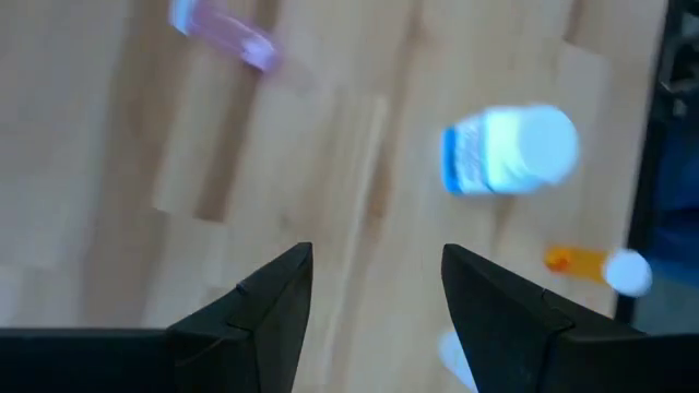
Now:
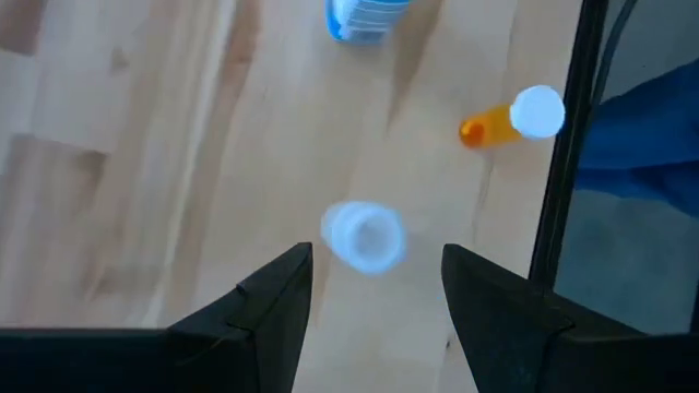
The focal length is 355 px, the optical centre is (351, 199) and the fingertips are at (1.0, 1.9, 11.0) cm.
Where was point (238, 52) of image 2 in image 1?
[375, 208]
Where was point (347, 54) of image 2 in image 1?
[460, 203]
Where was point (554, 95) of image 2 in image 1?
[639, 258]
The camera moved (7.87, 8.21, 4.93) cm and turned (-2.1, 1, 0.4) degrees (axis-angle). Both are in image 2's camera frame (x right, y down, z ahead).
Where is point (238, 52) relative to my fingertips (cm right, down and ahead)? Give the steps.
Same point in image 1: (375, 208)
Lens distortion: small
Corrected for the turn = (375, 208) rotated by (2.1, -1, -0.4) degrees = (369, 195)
Parallax in y = 195 − 52 = 143 px
Pixels from centre = 195 − 199 = -4 px
Depth = (focal length × move down − pixels from centre × move ahead) ÷ parallax = (355 × 8.21 − (-4) × 4.93) ÷ 143 = (2914.55 − (-19.72)) ÷ 143 = 2934.27 ÷ 143 = 20.5 cm
Right of the camera = (x − centre x) × depth ÷ focal length = (238 − 351) × 20.5 ÷ 355 = -6.5 cm
Down from the camera = (y − centre y) × depth ÷ focal length = (52 − 199) × 20.5 ÷ 355 = -8.5 cm
From the fingertips = (right, down, depth) − fingertips = (-6.5, -8.5, 20.5) − (1.0, 1.9, 11.0) = (-7.5, -10.4, 9.5) cm
Is that point where the fingertips would close? no
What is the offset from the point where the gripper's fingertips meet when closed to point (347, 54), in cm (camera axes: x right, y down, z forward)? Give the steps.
Same point in image 1: (460, 203)
Lens distortion: small
Corrected for the turn = (460, 203) rotated by (2.1, -1, -0.4) degrees = (453, 189)
Parallax in y = 189 − 54 = 135 px
Pixels from centre = 189 − 199 = -10 px
Depth = (focal length × move down − pixels from centre × move ahead) ÷ parallax = (355 × 8.21 − (-10) × 4.93) ÷ 135 = (2914.55 − (-49.3)) ÷ 135 = 2963.85 ÷ 135 = 22.0 cm
Right of the camera = (x − centre x) × depth ÷ focal length = (347 − 351) × 22.0 ÷ 355 = -0.2 cm
Down from the camera = (y − centre y) × depth ÷ focal length = (54 − 199) × 22.0 ÷ 355 = -9.0 cm
From the fingertips = (right, down, depth) − fingertips = (-0.2, -9.0, 22.0) − (1.0, 1.9, 11.0) = (-1.2, -10.9, 11.0) cm
Is that point where the fingertips would close? no
